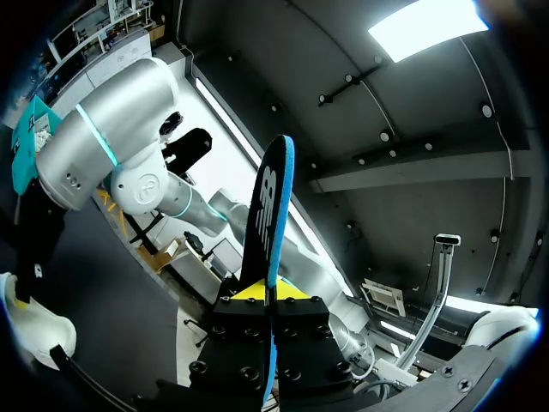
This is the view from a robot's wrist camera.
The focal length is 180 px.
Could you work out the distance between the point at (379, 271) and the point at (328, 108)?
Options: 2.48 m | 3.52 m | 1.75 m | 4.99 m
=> 3.52 m
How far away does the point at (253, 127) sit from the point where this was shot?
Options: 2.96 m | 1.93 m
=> 2.96 m
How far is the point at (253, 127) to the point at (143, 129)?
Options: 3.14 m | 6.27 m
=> 3.14 m
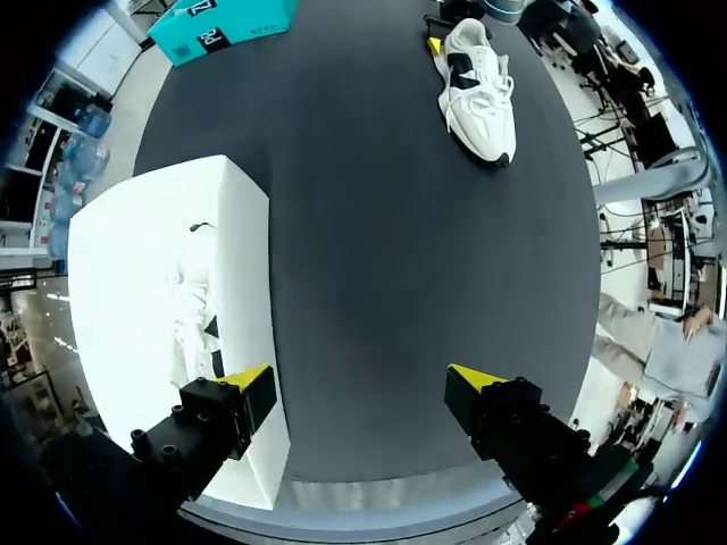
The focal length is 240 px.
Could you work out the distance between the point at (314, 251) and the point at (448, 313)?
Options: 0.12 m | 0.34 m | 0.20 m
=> 0.20 m
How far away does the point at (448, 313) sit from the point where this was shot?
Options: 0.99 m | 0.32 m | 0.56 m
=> 0.32 m
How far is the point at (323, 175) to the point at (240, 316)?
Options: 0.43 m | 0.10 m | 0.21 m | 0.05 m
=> 0.21 m
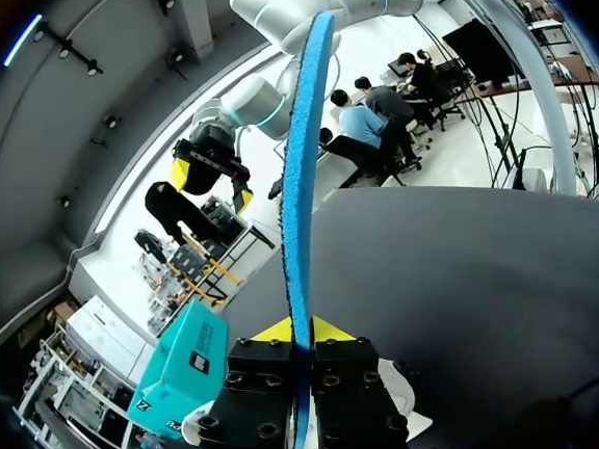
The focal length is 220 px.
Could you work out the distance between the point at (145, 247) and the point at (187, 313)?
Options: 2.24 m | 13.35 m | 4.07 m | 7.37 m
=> 2.24 m
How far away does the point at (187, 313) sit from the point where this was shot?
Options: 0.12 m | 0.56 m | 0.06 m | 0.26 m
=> 0.56 m
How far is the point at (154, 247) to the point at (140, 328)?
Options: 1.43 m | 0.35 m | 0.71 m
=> 1.43 m
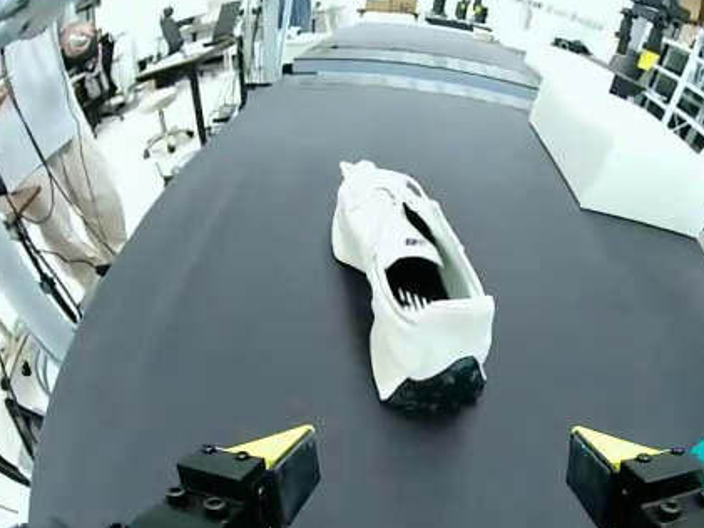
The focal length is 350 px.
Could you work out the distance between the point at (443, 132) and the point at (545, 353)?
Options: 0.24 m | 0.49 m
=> 0.49 m
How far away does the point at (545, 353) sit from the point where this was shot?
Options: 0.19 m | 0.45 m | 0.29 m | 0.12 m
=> 0.29 m
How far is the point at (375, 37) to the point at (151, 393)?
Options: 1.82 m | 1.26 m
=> 1.82 m
